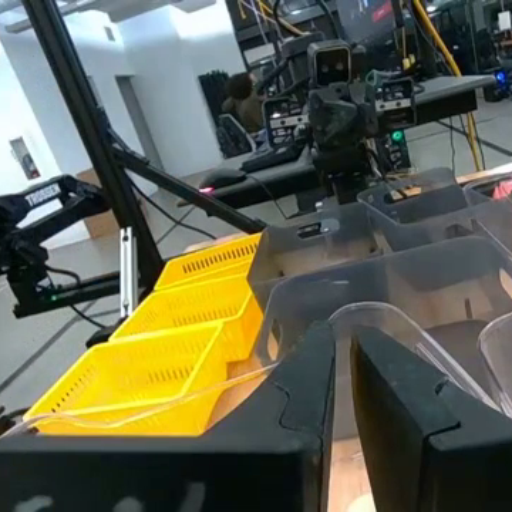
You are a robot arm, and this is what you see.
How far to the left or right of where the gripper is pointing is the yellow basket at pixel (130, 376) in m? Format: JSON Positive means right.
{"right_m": -0.192}
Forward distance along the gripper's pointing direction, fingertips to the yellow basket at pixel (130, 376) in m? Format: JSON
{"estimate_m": 0.312}
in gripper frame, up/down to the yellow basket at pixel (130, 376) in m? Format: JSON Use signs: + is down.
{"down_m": 0.228}
